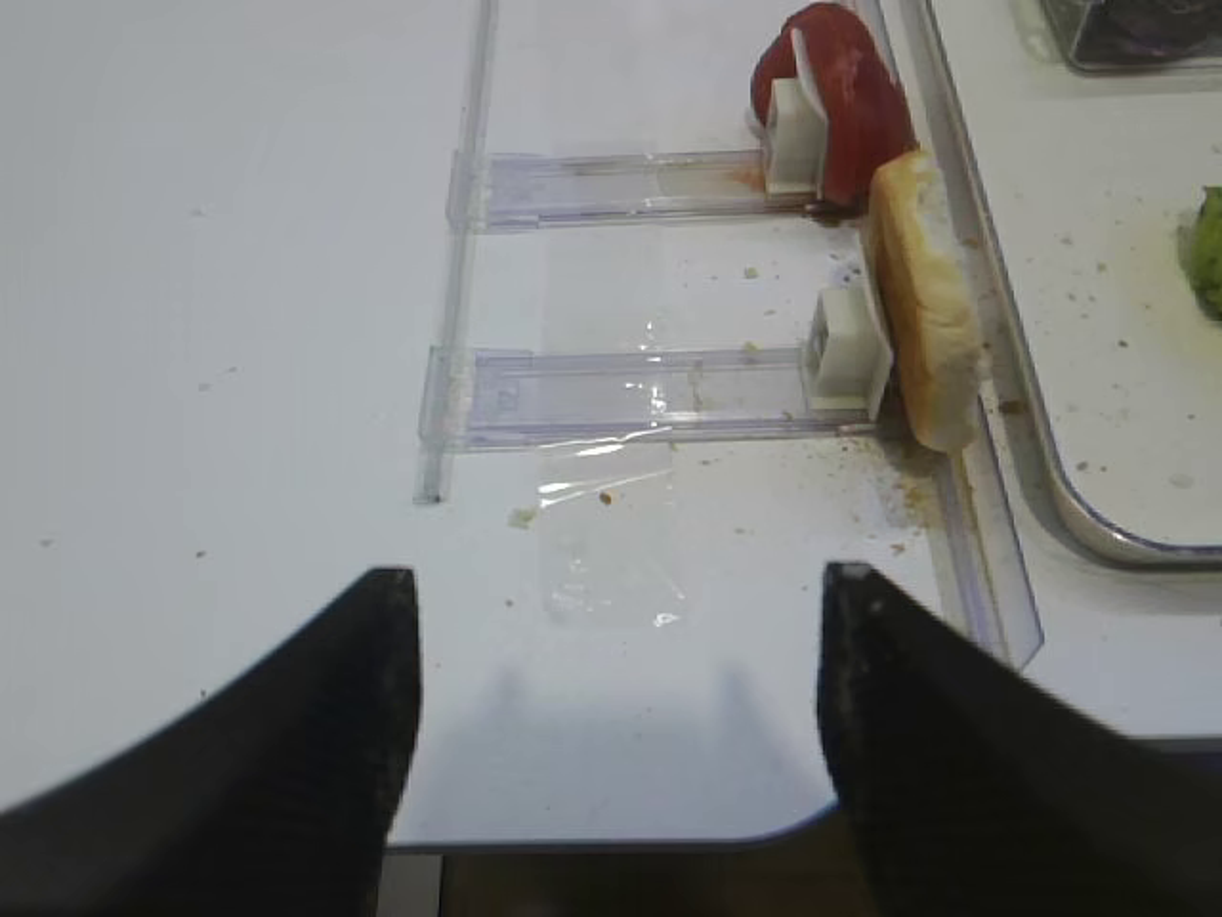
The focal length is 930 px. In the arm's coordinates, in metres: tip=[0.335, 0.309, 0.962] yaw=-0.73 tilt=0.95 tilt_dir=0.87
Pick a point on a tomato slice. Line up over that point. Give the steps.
Tomato slice: at (863, 100)
Going straight down, the gripper lands at: (633, 832)
Gap right in the picture ≈ 0.085 m
Gap up in the picture ≈ 0.228 m
Picture right, in the arm's axes = (cos(yaw), sin(yaw)) = (cos(-0.73), sin(-0.73)) = (0.745, -0.667)
Picture up, in the arm's axes = (-sin(yaw), cos(yaw)) = (0.667, 0.745)
Move = gap right × picture right + gap up × picture up = 0.085 × (0.745, -0.667) + 0.228 × (0.667, 0.745) = (0.215, 0.113) m
Target = tip + move = (0.335, 0.309) + (0.215, 0.113) = (0.550, 0.422) m
Distance to move = √(0.215² + 0.113²) = 0.243 m
Lined up to begin with (within 0.02 m)? 0.243 ≥ 0.02, so no
